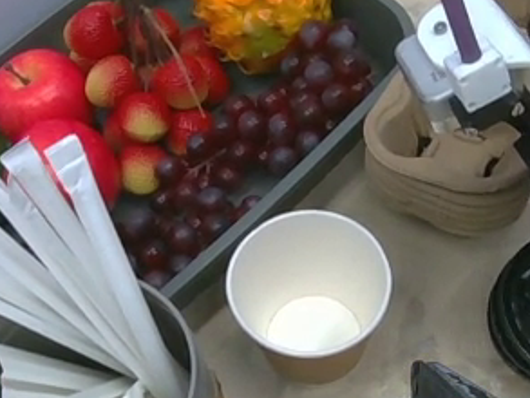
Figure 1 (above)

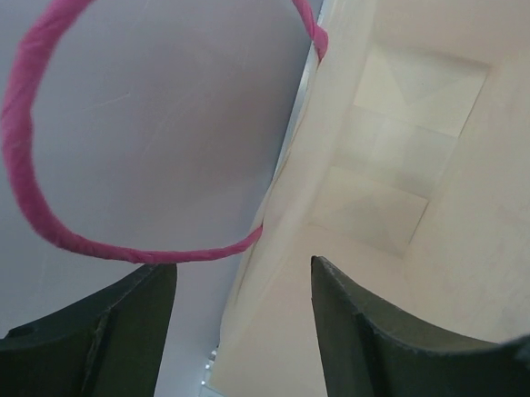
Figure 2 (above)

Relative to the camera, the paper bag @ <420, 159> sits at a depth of 36.4cm.
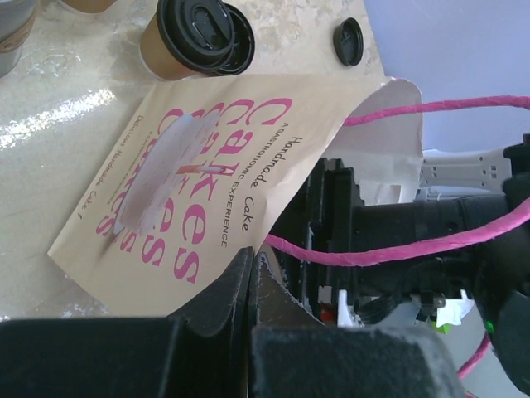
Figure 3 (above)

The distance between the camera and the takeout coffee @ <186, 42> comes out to 31.7cm.
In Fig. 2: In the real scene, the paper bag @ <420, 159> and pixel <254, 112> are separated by 17.8cm, point to point.
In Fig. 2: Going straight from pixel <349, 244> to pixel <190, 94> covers 25.7cm.
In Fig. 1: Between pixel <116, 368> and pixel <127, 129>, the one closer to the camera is pixel <116, 368>.
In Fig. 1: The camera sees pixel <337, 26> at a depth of 50.9cm.
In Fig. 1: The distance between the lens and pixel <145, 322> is 31.8cm.
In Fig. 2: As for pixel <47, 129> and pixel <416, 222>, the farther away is pixel <416, 222>.
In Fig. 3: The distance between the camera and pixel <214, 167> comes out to 18.5cm.
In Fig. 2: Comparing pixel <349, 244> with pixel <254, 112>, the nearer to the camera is pixel <254, 112>.
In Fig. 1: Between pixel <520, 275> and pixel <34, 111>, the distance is 34.3cm.
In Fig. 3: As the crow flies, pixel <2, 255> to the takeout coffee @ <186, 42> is 26.7cm.
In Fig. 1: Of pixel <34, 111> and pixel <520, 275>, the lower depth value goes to pixel <520, 275>.
